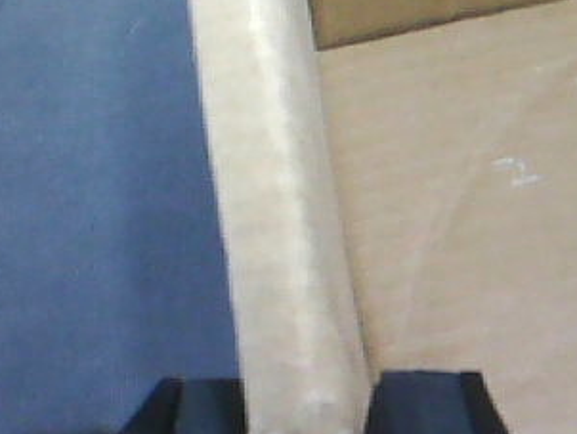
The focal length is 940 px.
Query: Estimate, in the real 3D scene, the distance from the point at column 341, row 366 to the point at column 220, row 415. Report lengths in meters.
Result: Close to 0.014 m.
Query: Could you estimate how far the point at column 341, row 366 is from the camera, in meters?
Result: That's 0.100 m.
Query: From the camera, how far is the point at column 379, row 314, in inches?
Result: It's about 11.3 in away.
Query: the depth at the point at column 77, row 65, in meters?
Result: Estimated at 0.659 m.
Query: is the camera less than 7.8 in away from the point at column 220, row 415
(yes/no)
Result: Yes
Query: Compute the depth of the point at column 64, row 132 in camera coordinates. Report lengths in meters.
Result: Close to 0.630 m.
